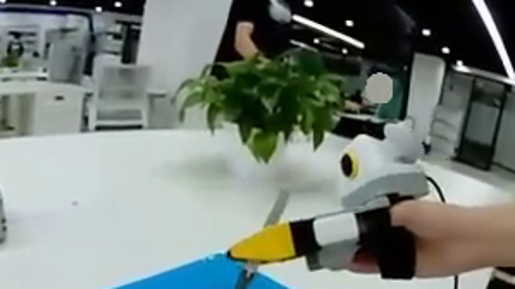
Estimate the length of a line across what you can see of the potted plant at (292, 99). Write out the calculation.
Real span ≈ 34.6 cm
Opposite edges: (207, 125), (344, 84)
Span in pixels = sqrt((344 - 207)^2 + (125 - 84)^2) = 143 px
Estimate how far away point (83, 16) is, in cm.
484.2
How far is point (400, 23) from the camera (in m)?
1.830
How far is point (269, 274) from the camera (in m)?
0.480
